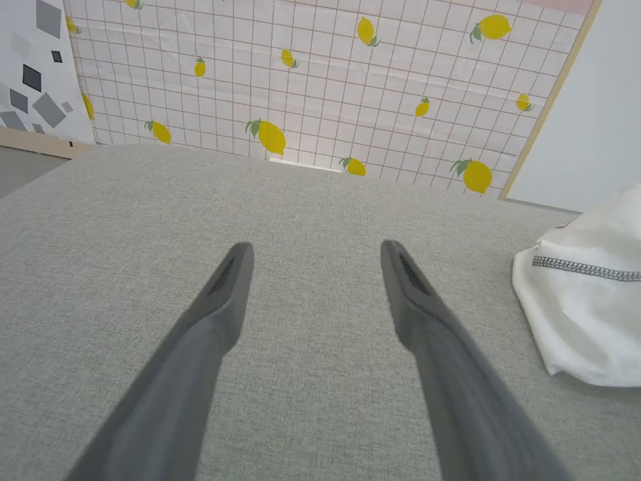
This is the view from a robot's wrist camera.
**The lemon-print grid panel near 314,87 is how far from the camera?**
821 mm.

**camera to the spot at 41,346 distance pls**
179 mm.

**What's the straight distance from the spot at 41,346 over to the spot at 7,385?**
24 mm.

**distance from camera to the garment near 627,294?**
211 mm.

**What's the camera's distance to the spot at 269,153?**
932 mm.

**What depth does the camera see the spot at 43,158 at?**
1017 mm.

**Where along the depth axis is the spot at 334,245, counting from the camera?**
285 mm.

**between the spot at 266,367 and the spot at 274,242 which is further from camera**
The spot at 274,242.

